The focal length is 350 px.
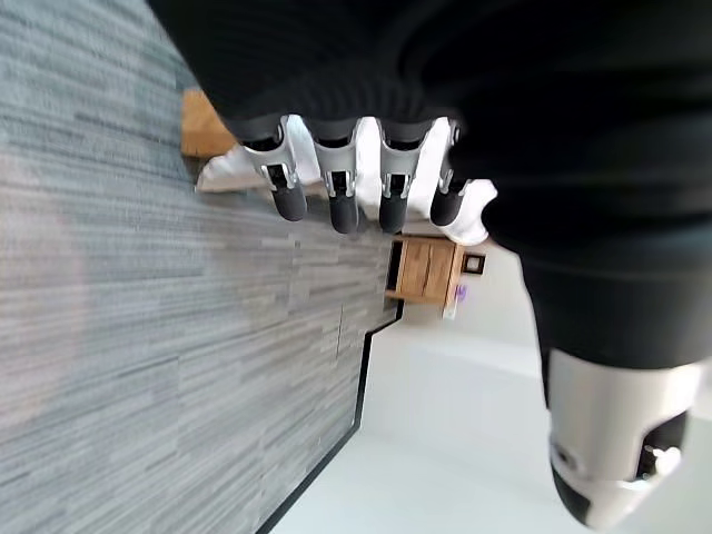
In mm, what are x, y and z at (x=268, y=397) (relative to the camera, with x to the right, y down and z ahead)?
(-339, 395, 1242)

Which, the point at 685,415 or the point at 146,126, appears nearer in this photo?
the point at 685,415

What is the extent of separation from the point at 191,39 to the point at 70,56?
0.765 m

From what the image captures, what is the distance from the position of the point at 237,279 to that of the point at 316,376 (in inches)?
26.81

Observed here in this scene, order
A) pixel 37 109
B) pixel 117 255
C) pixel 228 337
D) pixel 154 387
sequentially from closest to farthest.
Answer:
pixel 37 109, pixel 117 255, pixel 154 387, pixel 228 337

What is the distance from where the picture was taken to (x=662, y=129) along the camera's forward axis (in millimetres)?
45

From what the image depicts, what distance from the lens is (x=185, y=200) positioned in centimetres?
80.9

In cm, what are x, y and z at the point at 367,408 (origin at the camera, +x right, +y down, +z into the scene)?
(2.2, 68.8, 196.5)

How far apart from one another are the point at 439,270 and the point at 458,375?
1.895ft

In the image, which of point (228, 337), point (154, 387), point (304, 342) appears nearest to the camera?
point (154, 387)

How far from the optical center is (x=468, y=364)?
172.6 centimetres

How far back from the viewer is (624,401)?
0.068 metres

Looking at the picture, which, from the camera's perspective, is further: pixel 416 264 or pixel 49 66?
pixel 416 264

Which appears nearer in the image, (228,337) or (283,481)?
(228,337)

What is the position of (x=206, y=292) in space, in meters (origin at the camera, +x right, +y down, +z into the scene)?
(-0.411, 0.013, 0.910)

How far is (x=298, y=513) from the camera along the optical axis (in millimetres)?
1452

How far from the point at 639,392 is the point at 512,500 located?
1930mm

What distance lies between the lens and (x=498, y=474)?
167.5cm

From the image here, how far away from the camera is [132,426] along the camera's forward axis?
0.802 metres

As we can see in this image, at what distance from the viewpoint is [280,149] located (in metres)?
0.119

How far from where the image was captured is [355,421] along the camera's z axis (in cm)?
202.1

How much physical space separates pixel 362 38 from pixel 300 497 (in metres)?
1.781

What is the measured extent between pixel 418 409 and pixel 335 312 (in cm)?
73.0
